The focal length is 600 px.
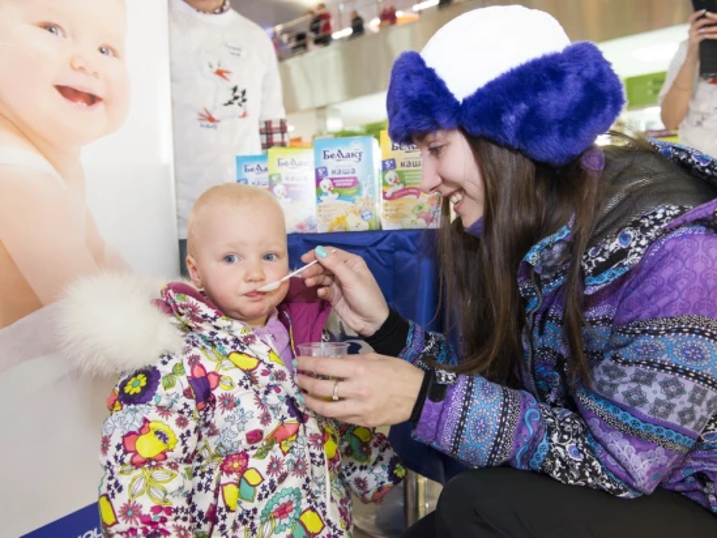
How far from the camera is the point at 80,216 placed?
2.19 metres

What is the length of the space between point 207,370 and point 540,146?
0.81 meters

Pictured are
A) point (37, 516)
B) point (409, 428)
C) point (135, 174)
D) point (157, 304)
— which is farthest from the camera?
point (135, 174)

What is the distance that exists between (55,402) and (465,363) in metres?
1.50

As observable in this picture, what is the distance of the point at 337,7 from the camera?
14.9 ft

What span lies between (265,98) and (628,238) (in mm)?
2434

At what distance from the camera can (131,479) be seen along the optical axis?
1.17 meters

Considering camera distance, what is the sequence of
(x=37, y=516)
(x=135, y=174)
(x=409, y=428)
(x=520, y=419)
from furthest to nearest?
(x=135, y=174), (x=37, y=516), (x=409, y=428), (x=520, y=419)

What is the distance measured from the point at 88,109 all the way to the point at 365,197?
1.06 meters

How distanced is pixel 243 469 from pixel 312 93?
15.1ft

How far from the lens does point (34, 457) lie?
2.00 meters

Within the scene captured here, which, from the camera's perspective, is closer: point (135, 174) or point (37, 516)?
point (37, 516)

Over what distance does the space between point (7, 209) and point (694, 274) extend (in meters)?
1.92

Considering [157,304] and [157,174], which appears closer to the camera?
[157,304]

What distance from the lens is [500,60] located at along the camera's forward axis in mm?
1171

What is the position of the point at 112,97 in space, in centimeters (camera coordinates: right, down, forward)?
(-94, -66, 233)

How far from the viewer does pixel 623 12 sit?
13.5ft

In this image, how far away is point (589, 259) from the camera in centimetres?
104

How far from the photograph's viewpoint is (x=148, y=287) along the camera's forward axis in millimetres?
1509

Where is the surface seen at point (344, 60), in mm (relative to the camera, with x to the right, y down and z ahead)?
(-124, -1810, 5258)

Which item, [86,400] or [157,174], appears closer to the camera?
[86,400]

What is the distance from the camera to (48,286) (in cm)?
205

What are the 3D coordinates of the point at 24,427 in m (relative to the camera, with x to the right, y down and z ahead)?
(-1.08, 0.51, 1.98)
